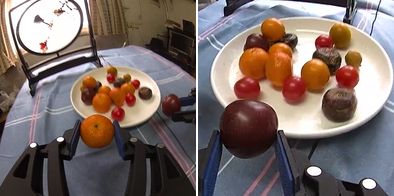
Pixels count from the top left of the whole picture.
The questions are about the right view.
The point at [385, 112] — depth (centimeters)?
22.6 cm
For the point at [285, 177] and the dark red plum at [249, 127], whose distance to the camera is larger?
the dark red plum at [249, 127]
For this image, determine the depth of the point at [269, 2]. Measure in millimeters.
506 mm
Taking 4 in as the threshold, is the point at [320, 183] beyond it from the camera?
no
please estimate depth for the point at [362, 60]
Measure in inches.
11.2 in
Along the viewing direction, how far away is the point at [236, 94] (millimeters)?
219 mm
